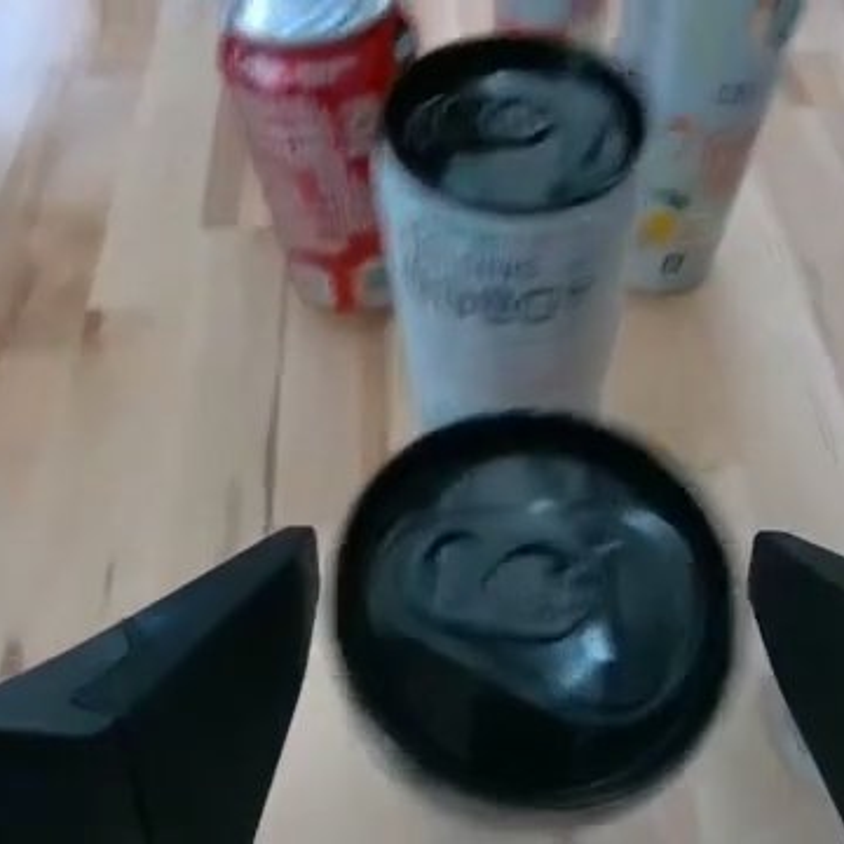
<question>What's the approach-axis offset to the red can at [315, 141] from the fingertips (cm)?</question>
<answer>16.2 cm</answer>
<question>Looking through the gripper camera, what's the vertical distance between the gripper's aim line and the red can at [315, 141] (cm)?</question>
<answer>Up: 5.9 cm</answer>
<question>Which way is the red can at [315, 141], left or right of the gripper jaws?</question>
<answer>Left</answer>
